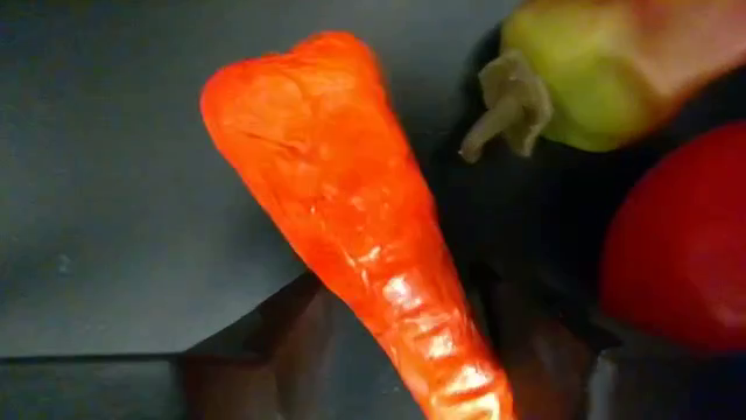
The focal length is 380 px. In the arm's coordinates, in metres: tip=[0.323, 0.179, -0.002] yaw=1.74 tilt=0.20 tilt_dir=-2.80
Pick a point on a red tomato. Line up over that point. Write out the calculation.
Red tomato: pixel (675, 233)
Going straight down, the gripper lands at: (413, 275)
Offset right in the image ≈ 0.050 m
Offset up in the image ≈ 0.019 m
Image right, in the arm's axes = (cos(yaw), sin(yaw)) = (cos(1.74), sin(1.74)) = (-0.168, 0.986)
Image up, in the arm's axes = (-sin(yaw), cos(yaw)) = (-0.986, -0.168)
Move = offset right × image right + offset up × image up = 0.050 × (-0.168, 0.986) + 0.019 × (-0.986, -0.168) = (-0.027, 0.046) m
Target = tip + move = (0.323, 0.179) + (-0.027, 0.046) = (0.296, 0.225) m
Length of the move = √((-0.027)² + 0.046²) = 0.053 m
Lined up to begin with (within 0.02 m)? 0.053 ≥ 0.02, so no
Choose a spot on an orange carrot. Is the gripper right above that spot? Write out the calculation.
Orange carrot: pixel (363, 222)
Going straight down, the gripper lands at: (413, 275)
Offset right in the image ≈ -0.013 m
Offset up in the image ≈ 0.020 m
Image right, in the arm's axes = (cos(yaw), sin(yaw)) = (cos(1.74), sin(1.74)) = (-0.168, 0.986)
Image up, in the arm's axes = (-sin(yaw), cos(yaw)) = (-0.986, -0.168)
Move = offset right × image right + offset up × image up = -0.013 × (-0.168, 0.986) + 0.020 × (-0.986, -0.168) = (-0.018, -0.016) m
Target = tip + move = (0.323, 0.179) + (-0.018, -0.016) = (0.305, 0.163) m
Length of the move = √((-0.018)² + (-0.016)²) = 0.024 m
Lined up (within 0.02 m)? 0.024 ≥ 0.02, so no
